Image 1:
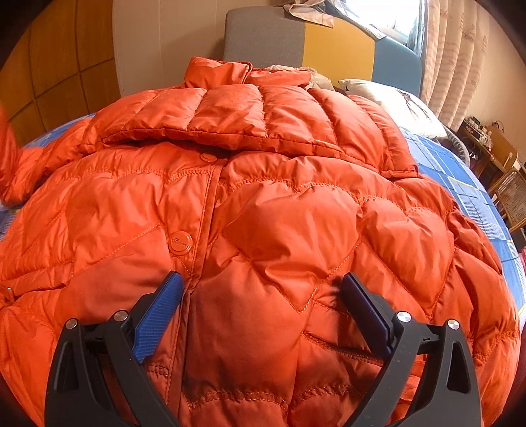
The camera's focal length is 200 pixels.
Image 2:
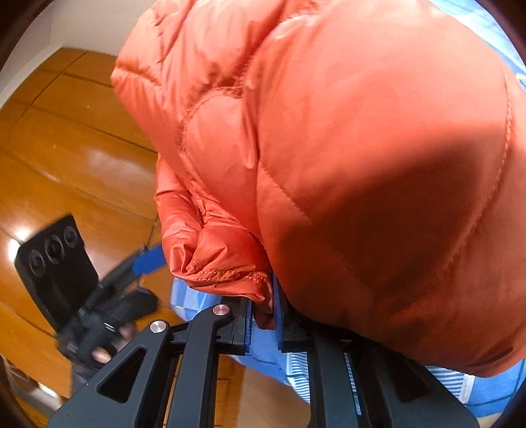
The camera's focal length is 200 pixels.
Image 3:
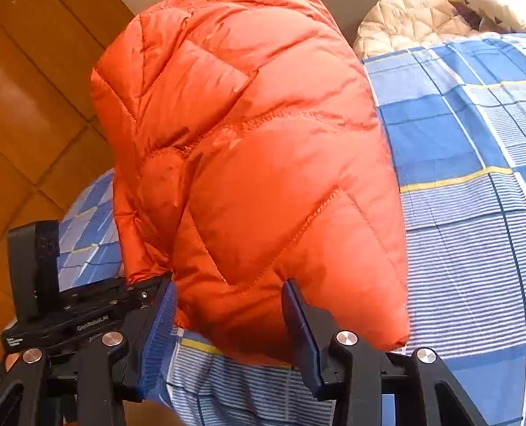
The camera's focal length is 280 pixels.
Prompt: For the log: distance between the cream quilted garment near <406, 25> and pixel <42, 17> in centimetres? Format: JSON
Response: {"answer_cm": 149.6}

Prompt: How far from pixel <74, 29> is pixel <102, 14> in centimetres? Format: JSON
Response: {"answer_cm": 23.1}

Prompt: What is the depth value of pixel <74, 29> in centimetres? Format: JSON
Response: {"answer_cm": 91.4}

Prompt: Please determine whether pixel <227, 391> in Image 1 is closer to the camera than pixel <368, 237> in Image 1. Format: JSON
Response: {"answer": true}

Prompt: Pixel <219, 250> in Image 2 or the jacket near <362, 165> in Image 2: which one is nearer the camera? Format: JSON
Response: {"answer": "jacket near <362, 165> in Image 2"}

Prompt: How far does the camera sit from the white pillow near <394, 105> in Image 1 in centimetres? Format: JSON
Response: {"answer_cm": 55.3}

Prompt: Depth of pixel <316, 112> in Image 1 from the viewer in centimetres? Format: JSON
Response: {"answer_cm": 19.2}

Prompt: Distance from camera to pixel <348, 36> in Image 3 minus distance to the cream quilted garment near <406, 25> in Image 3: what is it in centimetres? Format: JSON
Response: {"answer_cm": 23.2}

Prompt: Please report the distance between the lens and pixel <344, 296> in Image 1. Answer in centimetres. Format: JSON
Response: {"answer_cm": 9.8}

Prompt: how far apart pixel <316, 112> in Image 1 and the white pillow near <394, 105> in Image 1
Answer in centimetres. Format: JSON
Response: {"answer_cm": 64.6}

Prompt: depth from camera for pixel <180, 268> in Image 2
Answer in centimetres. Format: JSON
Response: {"answer_cm": 8.6}

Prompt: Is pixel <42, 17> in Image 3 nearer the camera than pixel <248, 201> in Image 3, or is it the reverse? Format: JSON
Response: {"answer": "pixel <248, 201> in Image 3"}

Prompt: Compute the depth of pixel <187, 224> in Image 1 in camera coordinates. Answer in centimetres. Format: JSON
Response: {"answer_cm": 12.7}

